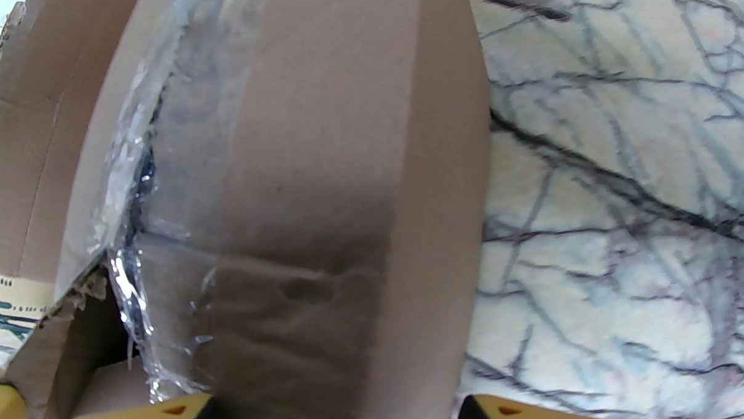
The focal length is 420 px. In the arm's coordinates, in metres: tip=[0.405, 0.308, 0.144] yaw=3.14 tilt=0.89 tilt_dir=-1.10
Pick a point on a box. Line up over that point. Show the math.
Box: at (335, 135)
Spot straight below the gripper: (354, 382)
Gap right in the image ≈ 0.007 m (as if seen from straight overhead; perspective puts the point's pixel left of the landing spot)
Gap up in the image ≈ 0.054 m
Image right, in the arm's axes = (cos(yaw), sin(yaw)) = (cos(3.14), sin(3.14)) = (-1.000, 0.002)
Image up, in the arm's axes = (-sin(yaw), cos(yaw)) = (-0.002, -1.000)
Move = gap right · image right + gap up · image up = 0.007 · (-1.000, 0.002) + 0.054 · (-0.002, -1.000) = (-0.007, -0.054) m
New position = tip + move = (0.405, 0.308) + (-0.007, -0.054) = (0.398, 0.254) m
Length of the move = √((-0.007)² + (-0.054)²) = 0.054 m
Lined up already (within 0.02 m)? 0.054 ≥ 0.02, so no
